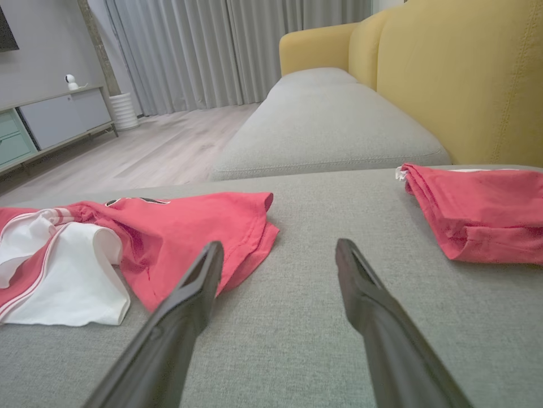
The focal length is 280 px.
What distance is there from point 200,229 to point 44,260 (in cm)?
16.2

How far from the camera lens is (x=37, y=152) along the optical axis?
6.815ft

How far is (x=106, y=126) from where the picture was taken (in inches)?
110.83

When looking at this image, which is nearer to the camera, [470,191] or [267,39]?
[470,191]

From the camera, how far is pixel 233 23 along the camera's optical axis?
339.3 centimetres

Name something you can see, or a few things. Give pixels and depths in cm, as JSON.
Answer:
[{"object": "folded red garment", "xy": [507, 215], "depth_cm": 21.3}]

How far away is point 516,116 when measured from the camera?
47.6 cm

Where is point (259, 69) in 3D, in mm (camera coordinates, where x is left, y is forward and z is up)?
(143, 3580, 1658)

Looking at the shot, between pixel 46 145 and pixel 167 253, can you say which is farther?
pixel 46 145

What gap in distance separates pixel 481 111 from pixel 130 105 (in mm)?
3488

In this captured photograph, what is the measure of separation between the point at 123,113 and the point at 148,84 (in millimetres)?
896

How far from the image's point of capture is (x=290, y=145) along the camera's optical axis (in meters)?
0.669

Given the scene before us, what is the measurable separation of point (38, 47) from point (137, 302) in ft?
10.956

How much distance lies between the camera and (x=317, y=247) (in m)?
0.267

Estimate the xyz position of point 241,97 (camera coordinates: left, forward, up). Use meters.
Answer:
(0.396, 3.765, 1.389)

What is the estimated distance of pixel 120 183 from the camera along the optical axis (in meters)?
1.697

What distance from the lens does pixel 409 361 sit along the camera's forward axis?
0.058 meters

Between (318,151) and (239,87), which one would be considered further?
(239,87)
